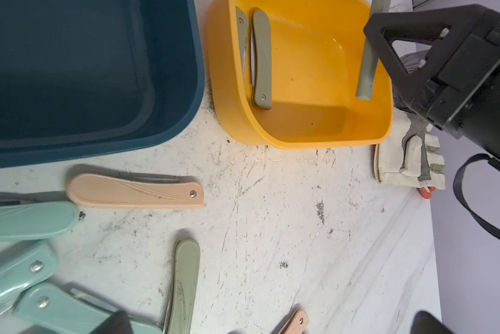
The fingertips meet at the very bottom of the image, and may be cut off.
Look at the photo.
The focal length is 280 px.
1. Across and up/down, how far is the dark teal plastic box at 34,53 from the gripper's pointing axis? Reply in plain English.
In the gripper's own frame, pointing the fingers straight at the dark teal plastic box at 34,53 calls for a shift of 16 centimeters to the left and 7 centimeters up.
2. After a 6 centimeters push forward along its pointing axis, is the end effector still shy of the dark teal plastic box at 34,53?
Yes
